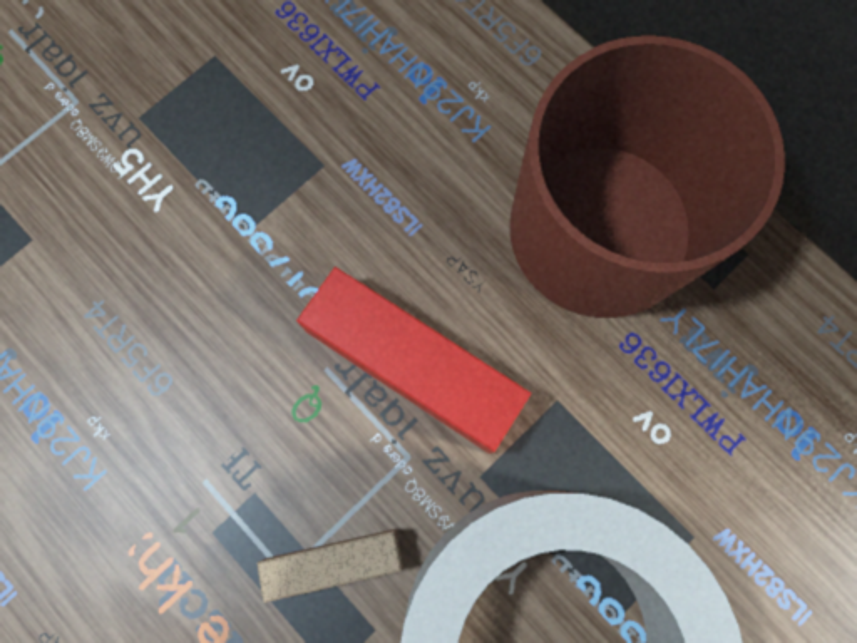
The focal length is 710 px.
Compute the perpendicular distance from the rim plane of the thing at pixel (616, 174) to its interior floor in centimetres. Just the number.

7.5

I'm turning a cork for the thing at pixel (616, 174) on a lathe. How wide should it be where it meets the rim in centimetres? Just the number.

7.8

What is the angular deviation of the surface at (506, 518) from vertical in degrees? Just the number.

89

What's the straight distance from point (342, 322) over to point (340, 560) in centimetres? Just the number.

8.9

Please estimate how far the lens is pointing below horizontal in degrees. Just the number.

78

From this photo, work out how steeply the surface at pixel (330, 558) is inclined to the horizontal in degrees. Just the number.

1

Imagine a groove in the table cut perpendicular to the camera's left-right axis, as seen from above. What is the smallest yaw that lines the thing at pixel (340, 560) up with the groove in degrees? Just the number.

78

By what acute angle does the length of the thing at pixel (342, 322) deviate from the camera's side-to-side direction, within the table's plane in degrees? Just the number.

33

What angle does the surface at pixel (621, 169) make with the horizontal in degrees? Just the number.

0

